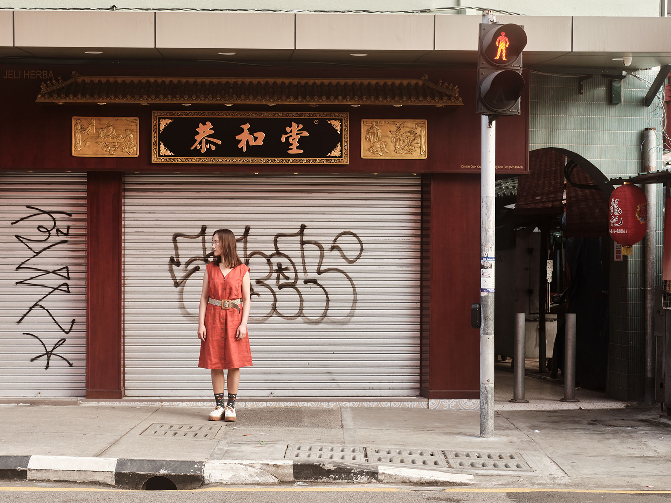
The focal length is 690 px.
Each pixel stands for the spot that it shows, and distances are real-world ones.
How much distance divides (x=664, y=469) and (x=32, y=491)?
5.34 meters

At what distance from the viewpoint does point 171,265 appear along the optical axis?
873cm

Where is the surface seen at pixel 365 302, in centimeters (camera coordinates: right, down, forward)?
(39, 65, 880)

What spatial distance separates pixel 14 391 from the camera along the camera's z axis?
8678mm

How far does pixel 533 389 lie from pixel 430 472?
4.87 meters

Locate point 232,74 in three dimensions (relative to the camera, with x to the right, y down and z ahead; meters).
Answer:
(-1.26, -2.16, 8.49)

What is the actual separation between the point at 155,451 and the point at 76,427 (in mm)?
1399

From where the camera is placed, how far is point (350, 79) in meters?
8.37

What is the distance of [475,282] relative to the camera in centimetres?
862

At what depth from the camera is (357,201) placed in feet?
28.9

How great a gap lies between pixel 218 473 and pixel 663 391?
5.54 meters

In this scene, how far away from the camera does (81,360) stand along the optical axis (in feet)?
28.5

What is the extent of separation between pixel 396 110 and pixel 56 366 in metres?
5.29

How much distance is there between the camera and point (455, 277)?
858 cm

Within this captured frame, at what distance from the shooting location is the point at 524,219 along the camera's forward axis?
12.5 meters

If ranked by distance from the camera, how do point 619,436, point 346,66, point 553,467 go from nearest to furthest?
point 553,467
point 619,436
point 346,66

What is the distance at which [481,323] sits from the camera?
6912 mm

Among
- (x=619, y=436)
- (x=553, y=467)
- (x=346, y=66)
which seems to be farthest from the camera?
(x=346, y=66)

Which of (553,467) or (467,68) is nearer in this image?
(553,467)

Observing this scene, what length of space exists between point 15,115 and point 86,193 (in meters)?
1.21

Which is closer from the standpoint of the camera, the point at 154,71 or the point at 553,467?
the point at 553,467

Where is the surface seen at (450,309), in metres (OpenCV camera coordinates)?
(1.43, 0.72, 8.57)
